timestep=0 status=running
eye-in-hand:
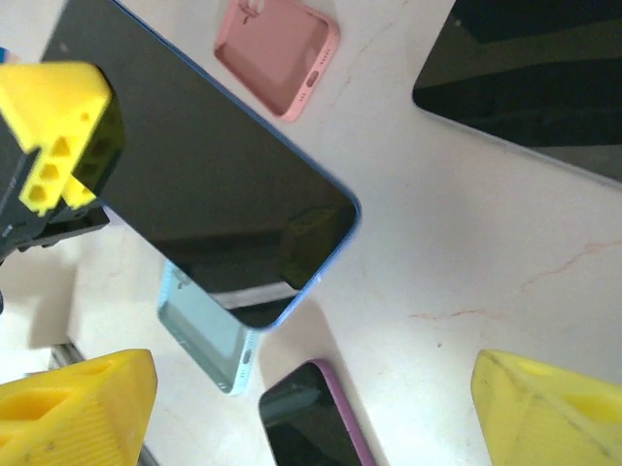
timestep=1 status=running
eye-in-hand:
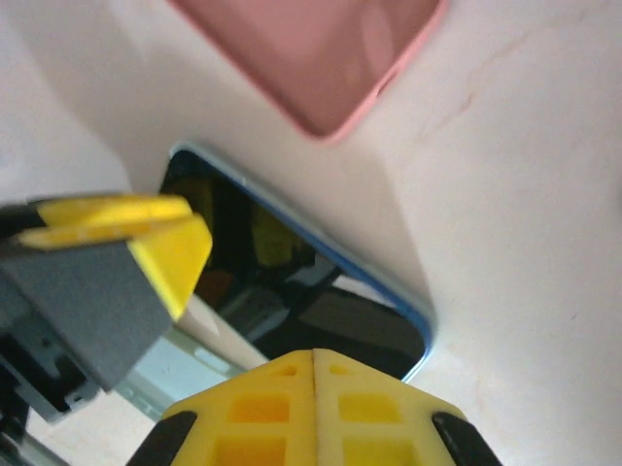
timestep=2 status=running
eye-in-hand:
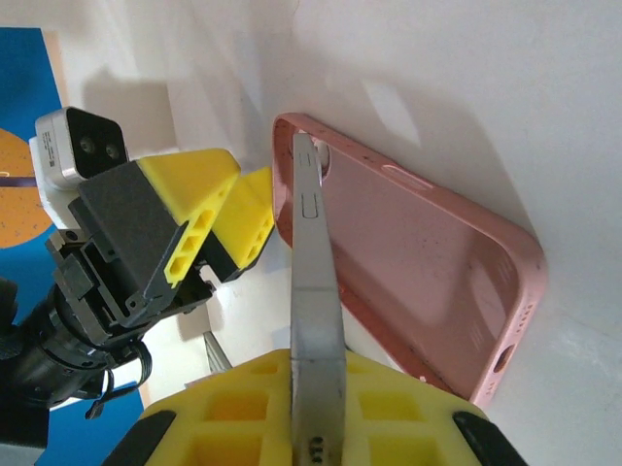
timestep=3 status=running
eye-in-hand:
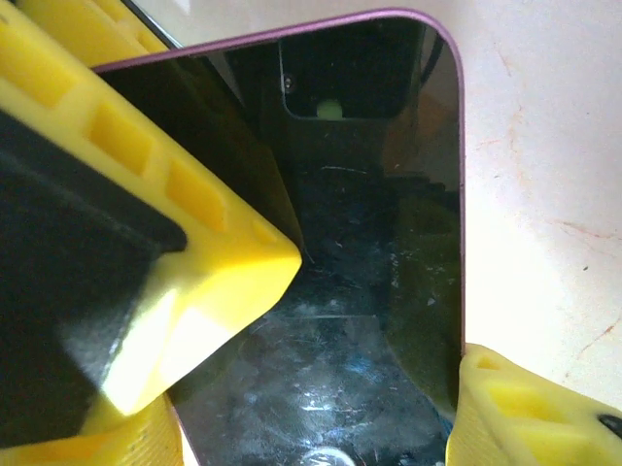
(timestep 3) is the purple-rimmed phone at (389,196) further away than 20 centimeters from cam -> no
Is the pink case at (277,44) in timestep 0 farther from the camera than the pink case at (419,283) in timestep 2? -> yes
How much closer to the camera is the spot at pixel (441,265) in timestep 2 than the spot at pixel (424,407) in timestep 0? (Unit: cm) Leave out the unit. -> 4.8
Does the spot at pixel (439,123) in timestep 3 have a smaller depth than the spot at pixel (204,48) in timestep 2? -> yes
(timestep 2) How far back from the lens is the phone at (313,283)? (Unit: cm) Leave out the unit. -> 6.8
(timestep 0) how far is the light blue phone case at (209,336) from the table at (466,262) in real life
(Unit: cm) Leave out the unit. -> 22.7
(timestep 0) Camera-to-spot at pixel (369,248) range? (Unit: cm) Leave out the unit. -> 21.5
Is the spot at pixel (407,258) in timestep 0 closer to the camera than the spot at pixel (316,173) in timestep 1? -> no
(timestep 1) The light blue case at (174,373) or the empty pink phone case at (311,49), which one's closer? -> empty pink phone case
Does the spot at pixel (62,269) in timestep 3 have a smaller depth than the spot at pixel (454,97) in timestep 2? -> yes
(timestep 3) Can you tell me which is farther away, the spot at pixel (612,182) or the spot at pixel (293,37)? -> spot at pixel (612,182)
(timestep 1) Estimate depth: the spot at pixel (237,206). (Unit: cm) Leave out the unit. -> 18.5
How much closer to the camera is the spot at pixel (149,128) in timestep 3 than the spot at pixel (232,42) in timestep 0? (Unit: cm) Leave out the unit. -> 29.7
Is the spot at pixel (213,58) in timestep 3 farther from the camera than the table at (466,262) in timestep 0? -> no
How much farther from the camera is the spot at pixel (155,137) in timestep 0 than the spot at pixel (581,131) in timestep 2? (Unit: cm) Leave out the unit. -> 6.6
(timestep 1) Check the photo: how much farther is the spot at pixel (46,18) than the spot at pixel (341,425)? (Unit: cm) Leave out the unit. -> 15.7
